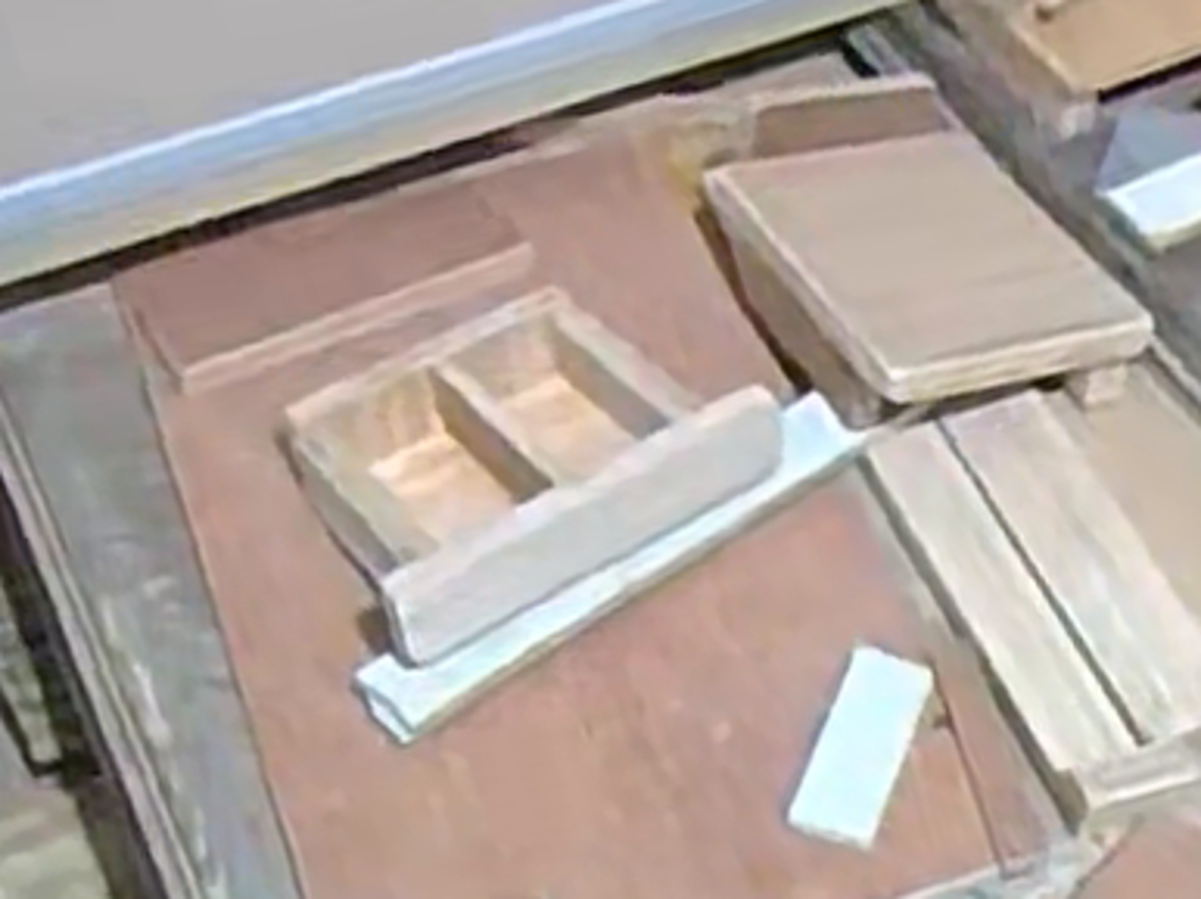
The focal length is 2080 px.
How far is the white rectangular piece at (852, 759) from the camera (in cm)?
75.4
